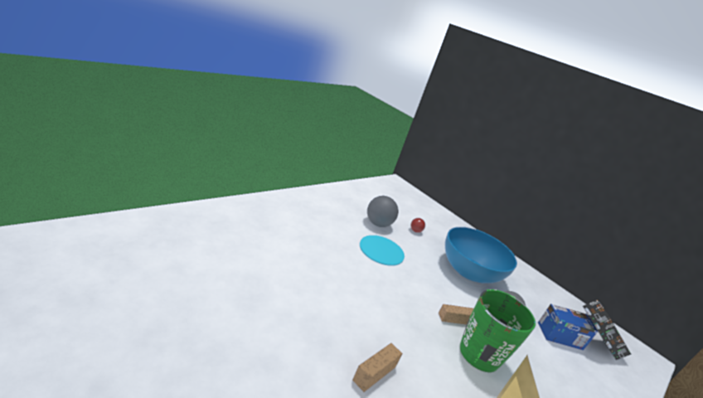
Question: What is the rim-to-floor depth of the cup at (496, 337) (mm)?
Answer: 96

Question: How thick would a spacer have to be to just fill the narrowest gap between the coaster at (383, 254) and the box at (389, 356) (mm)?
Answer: 227

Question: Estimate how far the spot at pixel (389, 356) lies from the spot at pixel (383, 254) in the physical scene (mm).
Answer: 288

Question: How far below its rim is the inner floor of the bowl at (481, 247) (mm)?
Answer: 57

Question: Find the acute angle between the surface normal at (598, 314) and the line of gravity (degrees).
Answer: 53

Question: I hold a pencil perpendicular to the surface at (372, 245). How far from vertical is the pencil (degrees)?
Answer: 0

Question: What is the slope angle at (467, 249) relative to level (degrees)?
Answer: 47

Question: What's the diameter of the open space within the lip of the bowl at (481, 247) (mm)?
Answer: 145

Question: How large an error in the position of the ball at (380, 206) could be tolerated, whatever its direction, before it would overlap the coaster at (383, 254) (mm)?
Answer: 26

